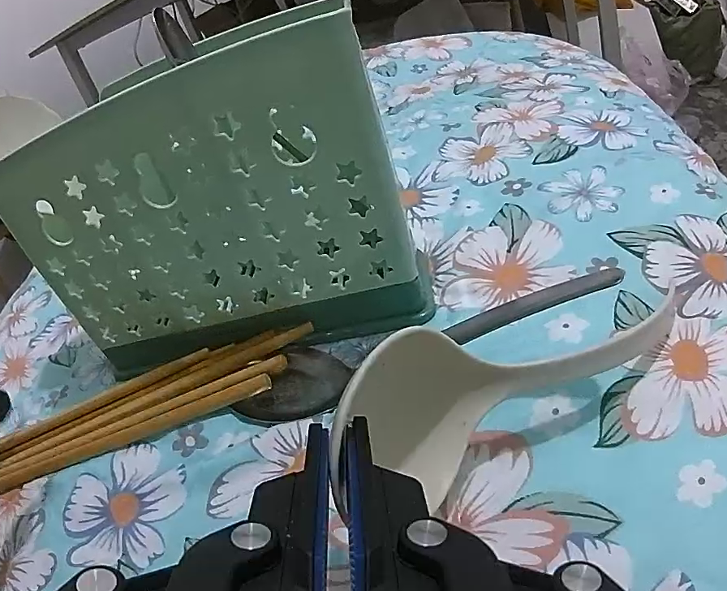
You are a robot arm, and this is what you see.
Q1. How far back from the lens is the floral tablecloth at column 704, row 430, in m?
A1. 0.143 metres

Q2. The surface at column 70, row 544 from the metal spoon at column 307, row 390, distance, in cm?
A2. 13.3 centimetres

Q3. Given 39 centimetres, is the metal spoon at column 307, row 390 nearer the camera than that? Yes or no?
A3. yes

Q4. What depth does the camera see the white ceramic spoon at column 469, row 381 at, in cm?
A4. 15.7 centimetres

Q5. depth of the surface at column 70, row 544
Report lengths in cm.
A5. 17.6 centimetres

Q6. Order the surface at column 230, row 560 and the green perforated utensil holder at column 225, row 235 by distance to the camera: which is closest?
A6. the surface at column 230, row 560

